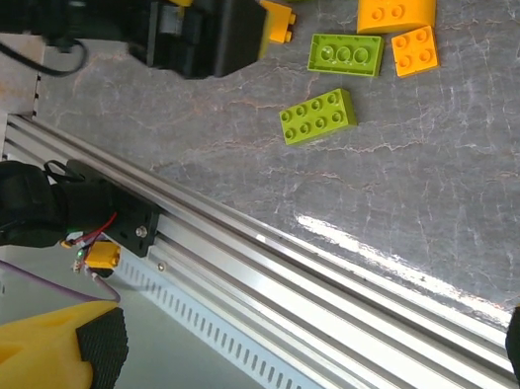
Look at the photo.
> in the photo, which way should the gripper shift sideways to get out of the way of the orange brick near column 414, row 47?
Left.
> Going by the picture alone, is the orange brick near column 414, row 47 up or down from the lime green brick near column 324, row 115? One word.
Up.
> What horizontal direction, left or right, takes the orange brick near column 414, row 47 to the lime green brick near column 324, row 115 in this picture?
Left.
